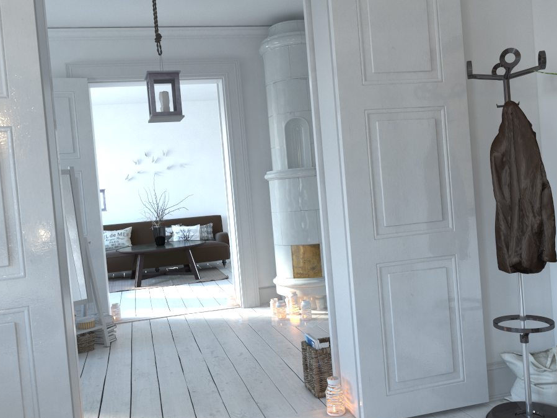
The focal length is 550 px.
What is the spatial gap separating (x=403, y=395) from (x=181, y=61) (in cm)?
391

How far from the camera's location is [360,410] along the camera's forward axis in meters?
2.66

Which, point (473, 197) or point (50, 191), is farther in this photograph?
point (473, 197)

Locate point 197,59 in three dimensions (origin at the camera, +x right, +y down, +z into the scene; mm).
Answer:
(-802, -1489, 5451)

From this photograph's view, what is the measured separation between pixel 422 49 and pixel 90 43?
366cm

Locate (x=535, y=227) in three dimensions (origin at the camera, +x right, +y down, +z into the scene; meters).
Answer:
(1.07, 0.08, 2.30)

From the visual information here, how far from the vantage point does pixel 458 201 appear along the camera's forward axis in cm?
268

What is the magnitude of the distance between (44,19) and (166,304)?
4.03 m

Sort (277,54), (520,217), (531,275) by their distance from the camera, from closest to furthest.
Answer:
(520,217) < (531,275) < (277,54)

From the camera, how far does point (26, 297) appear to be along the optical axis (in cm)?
218

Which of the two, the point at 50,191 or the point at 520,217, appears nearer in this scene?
the point at 50,191

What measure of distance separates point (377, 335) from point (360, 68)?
4.08 ft

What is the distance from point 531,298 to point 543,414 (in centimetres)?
61

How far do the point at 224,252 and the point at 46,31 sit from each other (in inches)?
246

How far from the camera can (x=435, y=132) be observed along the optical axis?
265 cm

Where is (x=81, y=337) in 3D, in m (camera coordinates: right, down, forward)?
(-1.55, 1.01, 4.30)

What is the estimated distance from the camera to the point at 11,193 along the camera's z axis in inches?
85.3

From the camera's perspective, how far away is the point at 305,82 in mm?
5134

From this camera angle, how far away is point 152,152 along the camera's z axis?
922 centimetres

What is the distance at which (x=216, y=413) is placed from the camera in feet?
9.54

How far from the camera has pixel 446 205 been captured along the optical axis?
8.78 ft

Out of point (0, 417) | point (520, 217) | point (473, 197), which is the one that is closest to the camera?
point (0, 417)

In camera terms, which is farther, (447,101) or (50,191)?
(447,101)
